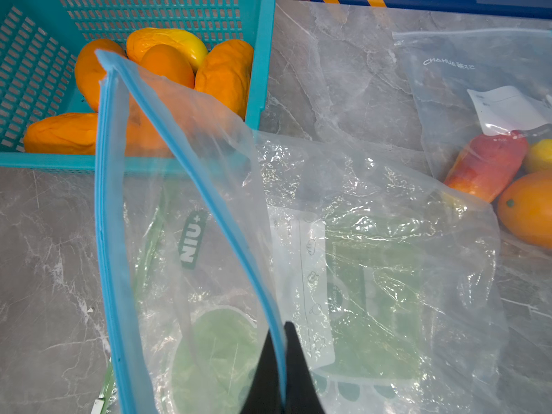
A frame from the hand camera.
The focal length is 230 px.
Work out how far the point at (351,69) is from the camera's viewpoint. Answer in inches.
Answer: 13.7 inches
Could you check which is nearer to the camera, the point at (423,400) or the point at (40,313)?
Answer: the point at (423,400)
Taking depth into account, what's the distance between the point at (351,69) and the point at (40,313), in inches?
Answer: 19.9 inches
What is the Euclidean distance between the point at (78,81) and the point at (427,175), in inches?
Answer: 17.9 inches
distance from camera to the point at (78,81), in inches?
Answer: 11.6 inches
